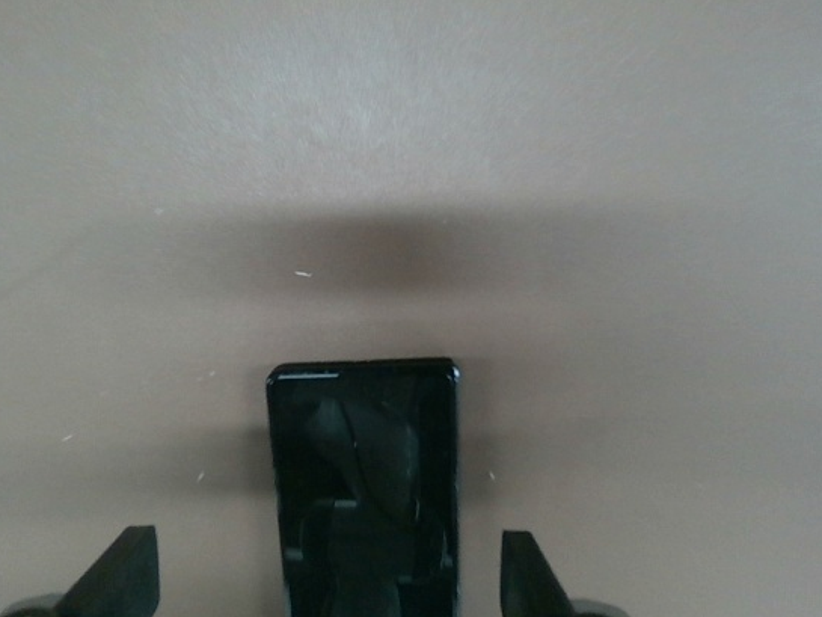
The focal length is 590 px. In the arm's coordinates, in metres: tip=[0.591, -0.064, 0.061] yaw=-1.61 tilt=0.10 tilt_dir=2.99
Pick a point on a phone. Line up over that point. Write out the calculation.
Phone: at (367, 527)
Going straight down, the gripper lands at: (344, 462)
Error right in the image ≈ 0.009 m
Error up in the image ≈ -0.027 m
Image right, in the arm's axes = (cos(yaw), sin(yaw)) = (cos(-1.61), sin(-1.61)) = (-0.039, -0.999)
Image up, in the arm's axes = (-sin(yaw), cos(yaw)) = (0.999, -0.039)
Move = error right × image right + error up × image up = 0.009 × (-0.039, -0.999) + (-0.027) × (0.999, -0.039) = (-0.027, -0.008) m
Goal = tip + move = (0.591, -0.064) + (-0.027, -0.008) = (0.564, -0.072) m
Length of the move = √((-0.027)² + (-0.008)²) = 0.028 m
Lined up to begin with (within 0.02 m)? 0.028 ≥ 0.02, so no
